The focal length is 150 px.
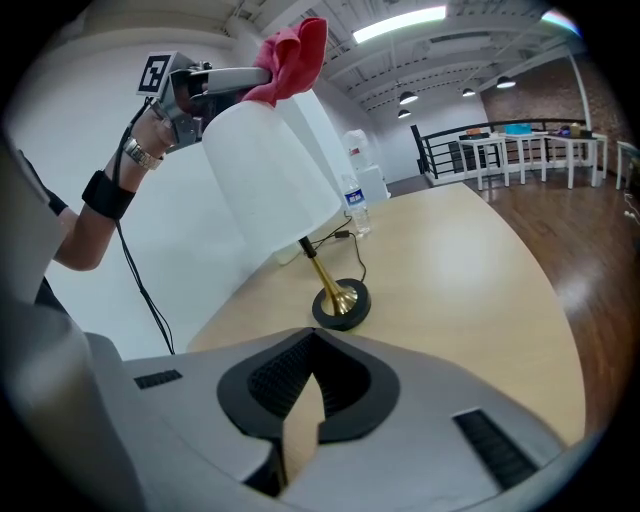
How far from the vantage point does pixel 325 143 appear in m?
1.103

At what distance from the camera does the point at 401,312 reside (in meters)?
0.243

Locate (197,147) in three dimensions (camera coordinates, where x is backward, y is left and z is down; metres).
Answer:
(-0.570, 0.629, -0.545)

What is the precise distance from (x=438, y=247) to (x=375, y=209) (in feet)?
1.466

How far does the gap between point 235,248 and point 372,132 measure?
5.823 metres

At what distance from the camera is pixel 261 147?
5.40 inches

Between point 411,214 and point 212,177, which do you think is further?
point 212,177

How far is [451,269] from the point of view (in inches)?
9.91

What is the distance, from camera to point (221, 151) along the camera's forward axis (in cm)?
13.7

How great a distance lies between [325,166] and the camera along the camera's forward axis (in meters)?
1.114

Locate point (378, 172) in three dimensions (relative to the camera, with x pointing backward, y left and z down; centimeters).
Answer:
(-157.6, -72.6, -92.1)

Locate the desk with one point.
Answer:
(471,261)

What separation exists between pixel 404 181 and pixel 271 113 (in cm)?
498.3

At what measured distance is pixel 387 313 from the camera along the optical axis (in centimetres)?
25.7

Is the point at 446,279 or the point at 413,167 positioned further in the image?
the point at 413,167

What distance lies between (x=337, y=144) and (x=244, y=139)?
5.031 ft

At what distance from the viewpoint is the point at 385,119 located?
3.665 metres

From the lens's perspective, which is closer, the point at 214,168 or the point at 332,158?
the point at 214,168
